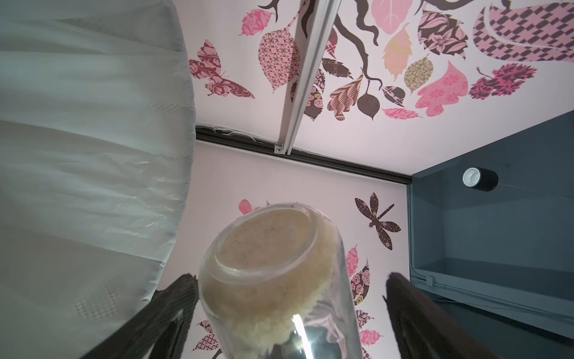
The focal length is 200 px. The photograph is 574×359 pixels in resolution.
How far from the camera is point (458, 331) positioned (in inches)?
2.50

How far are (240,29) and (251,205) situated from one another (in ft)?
1.68

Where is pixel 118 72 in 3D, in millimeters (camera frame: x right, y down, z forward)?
(-145, -79, 169)

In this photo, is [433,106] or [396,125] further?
[396,125]

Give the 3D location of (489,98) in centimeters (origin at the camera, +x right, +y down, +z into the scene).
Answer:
(41.3, -14.2, 40.9)

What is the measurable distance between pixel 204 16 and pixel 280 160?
0.50 meters

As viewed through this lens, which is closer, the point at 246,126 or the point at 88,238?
the point at 88,238

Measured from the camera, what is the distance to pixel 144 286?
7.46 inches

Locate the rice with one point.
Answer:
[270,248]

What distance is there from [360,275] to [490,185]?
5.599 feet

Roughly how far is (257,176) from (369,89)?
47.9 cm

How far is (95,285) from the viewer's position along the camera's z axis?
6.78 inches

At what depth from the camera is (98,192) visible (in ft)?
0.63

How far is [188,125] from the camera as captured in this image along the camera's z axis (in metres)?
0.22

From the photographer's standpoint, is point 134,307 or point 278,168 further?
point 278,168

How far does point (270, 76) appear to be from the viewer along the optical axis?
47.7 centimetres

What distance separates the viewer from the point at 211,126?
2.483 ft

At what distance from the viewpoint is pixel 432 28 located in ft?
1.01
